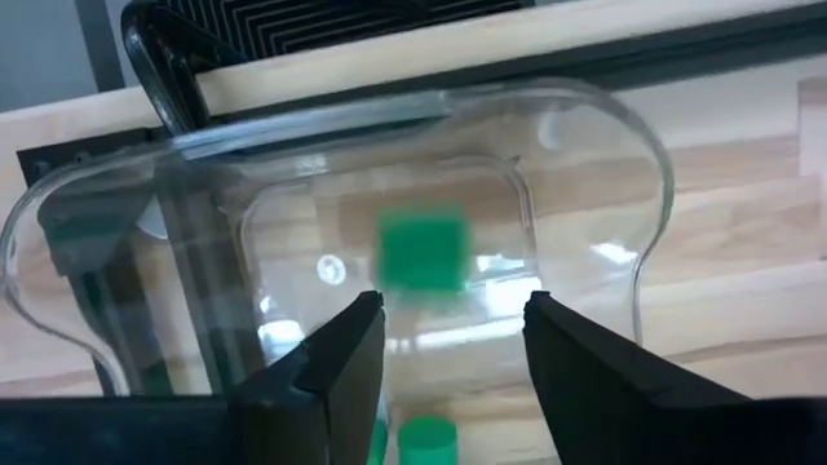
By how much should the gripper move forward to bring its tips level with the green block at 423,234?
9.6 cm
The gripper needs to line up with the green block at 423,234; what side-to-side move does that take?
0.8 cm to the left
